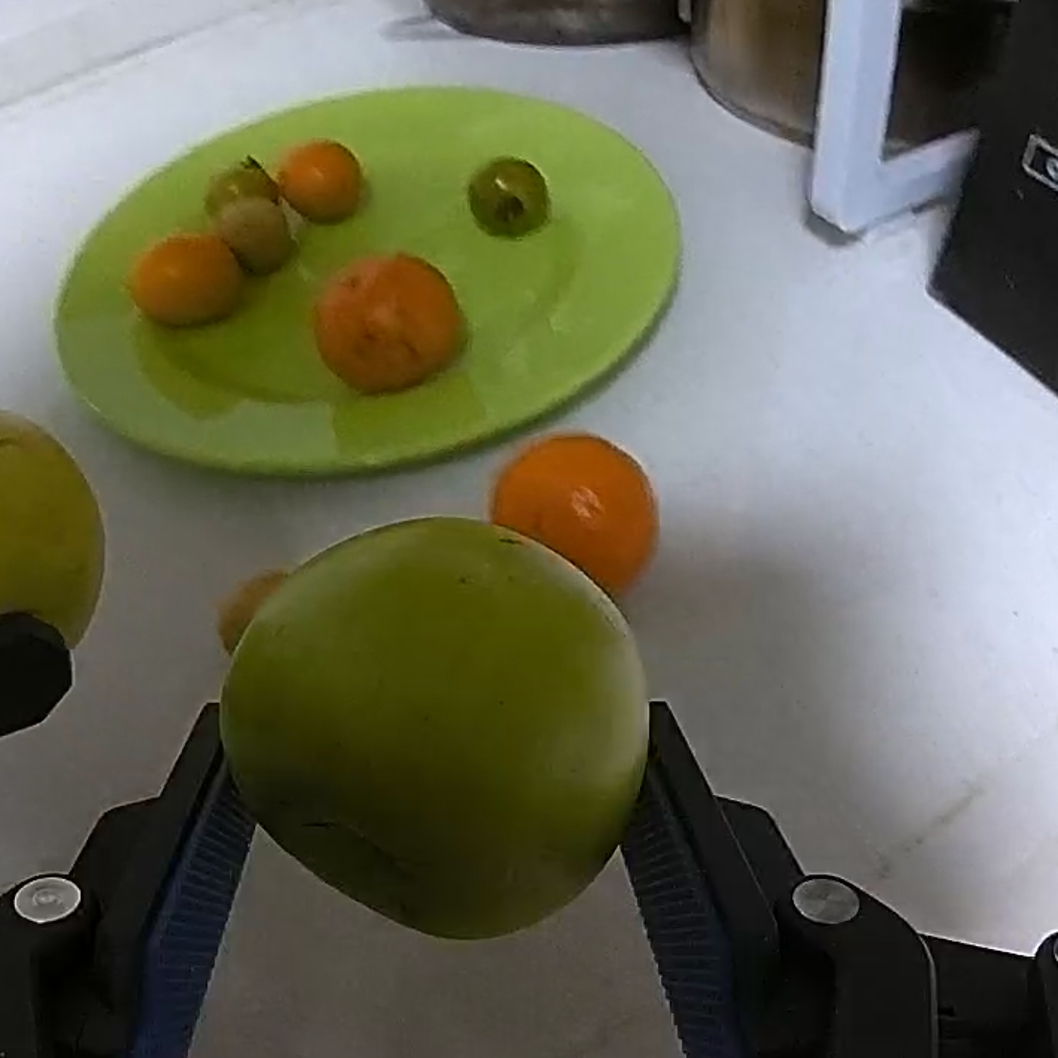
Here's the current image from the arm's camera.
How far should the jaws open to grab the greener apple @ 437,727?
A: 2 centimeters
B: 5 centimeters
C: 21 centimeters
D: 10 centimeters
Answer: B
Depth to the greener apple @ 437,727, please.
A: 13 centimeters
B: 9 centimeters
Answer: B
